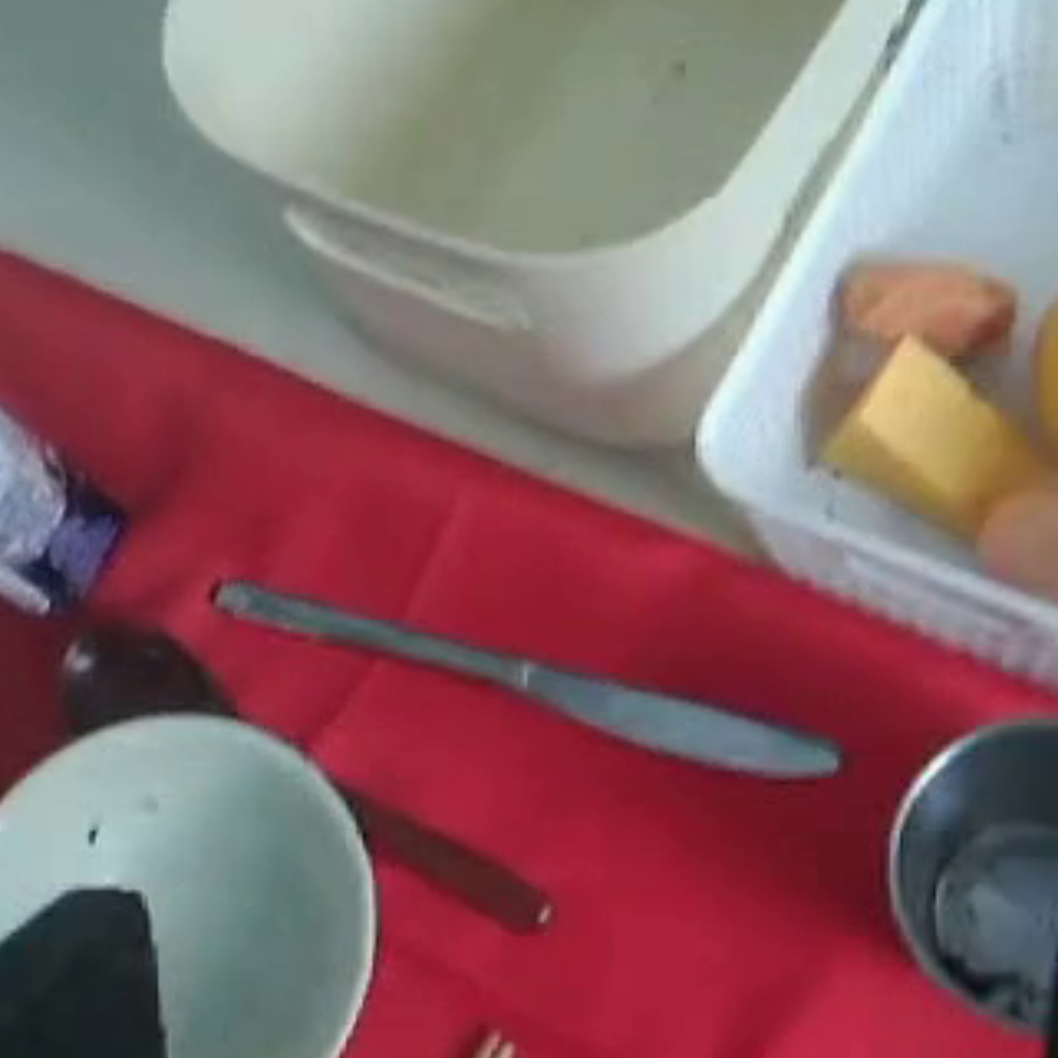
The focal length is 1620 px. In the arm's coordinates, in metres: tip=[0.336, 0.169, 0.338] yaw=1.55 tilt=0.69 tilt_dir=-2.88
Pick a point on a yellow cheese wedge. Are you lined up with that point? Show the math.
Yellow cheese wedge: at (917, 440)
Where the gripper would land if it went straight down: (853, 1047)
Gap right in the image ≈ 0.024 m
Gap up in the image ≈ 0.170 m
Image right, in the arm's axes = (cos(yaw), sin(yaw)) = (cos(1.55), sin(1.55)) = (0.021, 1.000)
Image up, in the arm's axes = (-sin(yaw), cos(yaw)) = (-1.000, 0.021)
Move = gap right * image right + gap up * image up = 0.024 * (0.021, 1.000) + 0.170 * (-1.000, 0.021) = (-0.169, 0.028) m
New position = tip + move = (0.336, 0.169) + (-0.169, 0.028) = (0.167, 0.197) m
Distance to move = sqrt((-0.169)^2 + 0.028^2) = 0.171 m
Lined up (within 0.02 m)? 0.171 >= 0.02, so no
